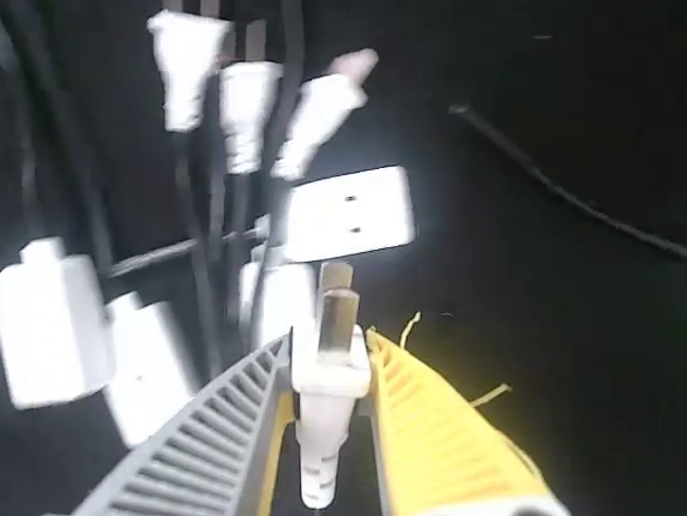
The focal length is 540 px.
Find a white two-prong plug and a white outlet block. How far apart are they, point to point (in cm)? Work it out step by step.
White two-prong plug: at (325, 375), depth ~ 11.5 cm
White outlet block: at (348, 214), depth ~ 21.2 cm
Difference across the image ~ 4.5 cm
Depth difference = 21.2 - 11.5 = 9.7 cm
Straight-line distance = sqrt(difference across the image**2 + depth difference**2) = sqrt(4.5**2 + 9.7**2) = 10.7 cm
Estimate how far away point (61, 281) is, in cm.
20.8
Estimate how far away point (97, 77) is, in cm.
20.9
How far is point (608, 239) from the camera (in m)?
0.23
